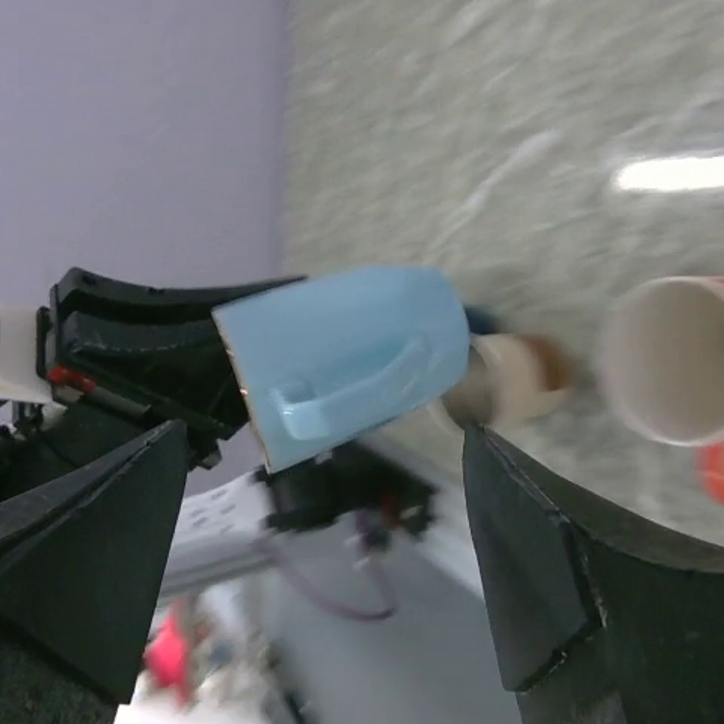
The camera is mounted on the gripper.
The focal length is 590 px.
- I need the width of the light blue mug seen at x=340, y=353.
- I'd say 71 millimeters.
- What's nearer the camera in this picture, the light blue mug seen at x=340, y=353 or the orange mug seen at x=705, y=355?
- the light blue mug
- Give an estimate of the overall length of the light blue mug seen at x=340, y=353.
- My estimate is 107 millimeters.
